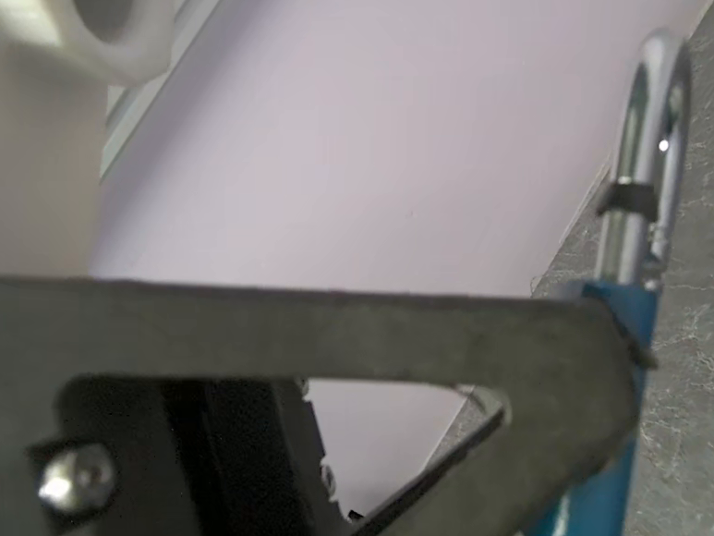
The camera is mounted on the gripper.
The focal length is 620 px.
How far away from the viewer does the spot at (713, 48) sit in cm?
56.6
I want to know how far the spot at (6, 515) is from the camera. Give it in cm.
7.4
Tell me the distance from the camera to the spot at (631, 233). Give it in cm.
7.7
